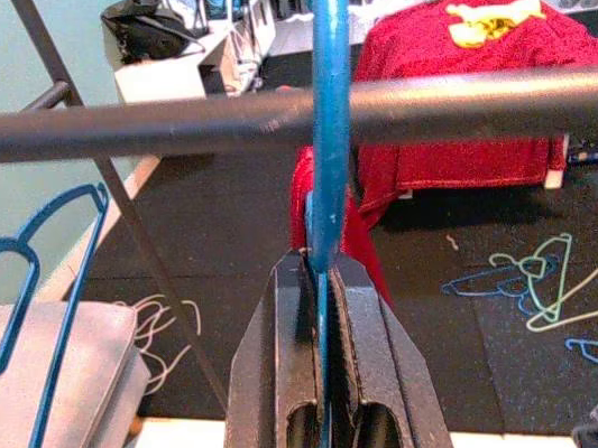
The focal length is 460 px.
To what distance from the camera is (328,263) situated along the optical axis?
0.080 meters

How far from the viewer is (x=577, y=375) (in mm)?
1076

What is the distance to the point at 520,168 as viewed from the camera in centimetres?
134.5

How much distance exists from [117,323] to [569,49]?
1.360 metres

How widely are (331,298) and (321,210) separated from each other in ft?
0.080

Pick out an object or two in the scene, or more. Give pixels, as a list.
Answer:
- blue hanger (329, 105)

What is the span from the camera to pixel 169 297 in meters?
0.667

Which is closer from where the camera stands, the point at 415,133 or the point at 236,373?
the point at 236,373

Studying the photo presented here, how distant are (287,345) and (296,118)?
6.4 centimetres

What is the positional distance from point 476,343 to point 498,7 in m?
1.057

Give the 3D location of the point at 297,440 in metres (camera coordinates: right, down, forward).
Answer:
(0.000, 0.032, 0.068)

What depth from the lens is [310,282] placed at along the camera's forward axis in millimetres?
88

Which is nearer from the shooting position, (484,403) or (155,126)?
(155,126)

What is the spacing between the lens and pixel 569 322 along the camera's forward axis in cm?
119.3

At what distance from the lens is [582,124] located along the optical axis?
4.66 inches

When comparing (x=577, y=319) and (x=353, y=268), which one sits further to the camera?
(x=577, y=319)

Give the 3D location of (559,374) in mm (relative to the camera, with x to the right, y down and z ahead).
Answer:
(594, 344, 1083)

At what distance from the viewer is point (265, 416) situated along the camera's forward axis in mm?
67
